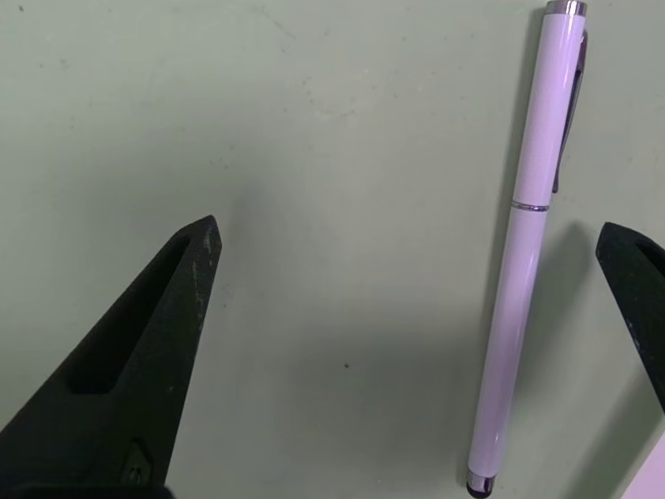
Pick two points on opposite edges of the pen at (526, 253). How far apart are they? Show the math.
Actual span ~ 13.5 cm
Opposite edges: (484, 497), (570, 0)
Span in pixels = sqrt((570 - 484)**2 + (497 - 0)**2) = 504 px
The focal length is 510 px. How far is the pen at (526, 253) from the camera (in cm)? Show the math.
Depth = focal length * actual span / span in pixels = 510 * 13.5 / 504 = 13.7 cm
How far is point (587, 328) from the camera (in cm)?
14.1
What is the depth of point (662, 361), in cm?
9.5
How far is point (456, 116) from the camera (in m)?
0.127
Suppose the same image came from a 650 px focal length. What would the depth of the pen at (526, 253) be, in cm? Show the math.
Depth = focal length * actual span / span in pixels = 650 * 13.5 / 504 = 17.4 cm
